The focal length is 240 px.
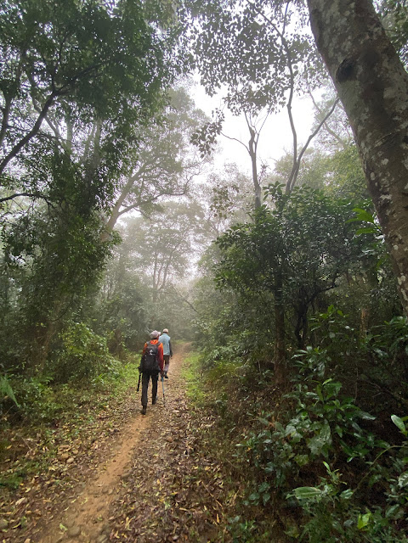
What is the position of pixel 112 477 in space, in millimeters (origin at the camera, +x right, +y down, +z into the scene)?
(-1385, 3125, 3648)

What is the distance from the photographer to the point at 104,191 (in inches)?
253

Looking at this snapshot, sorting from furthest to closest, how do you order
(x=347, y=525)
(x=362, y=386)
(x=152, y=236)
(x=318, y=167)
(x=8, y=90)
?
(x=152, y=236) → (x=318, y=167) → (x=8, y=90) → (x=362, y=386) → (x=347, y=525)

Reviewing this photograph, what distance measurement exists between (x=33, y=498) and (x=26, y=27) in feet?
26.0

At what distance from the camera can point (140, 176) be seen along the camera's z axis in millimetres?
13406

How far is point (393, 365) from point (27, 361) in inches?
290

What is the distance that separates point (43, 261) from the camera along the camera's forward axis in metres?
5.71

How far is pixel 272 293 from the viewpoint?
530 centimetres

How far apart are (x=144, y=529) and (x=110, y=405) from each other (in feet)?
12.9

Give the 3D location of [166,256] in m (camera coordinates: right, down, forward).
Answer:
(-4.13, -1.63, 26.30)

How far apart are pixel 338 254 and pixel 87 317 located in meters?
8.71

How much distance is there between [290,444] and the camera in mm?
3076

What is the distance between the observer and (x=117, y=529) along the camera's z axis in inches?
108

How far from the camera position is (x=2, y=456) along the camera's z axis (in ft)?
12.3

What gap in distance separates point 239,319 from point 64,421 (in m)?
4.32

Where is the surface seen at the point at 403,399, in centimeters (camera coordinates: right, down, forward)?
(212, 136, 256)

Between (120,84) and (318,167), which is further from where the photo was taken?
(318,167)

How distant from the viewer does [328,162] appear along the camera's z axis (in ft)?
39.4

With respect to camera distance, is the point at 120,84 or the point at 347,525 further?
the point at 120,84

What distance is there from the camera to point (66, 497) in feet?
10.7

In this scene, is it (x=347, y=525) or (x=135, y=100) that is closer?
(x=347, y=525)

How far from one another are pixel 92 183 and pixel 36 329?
4.04 m

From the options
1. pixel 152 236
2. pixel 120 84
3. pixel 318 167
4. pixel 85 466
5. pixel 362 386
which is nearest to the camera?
pixel 362 386
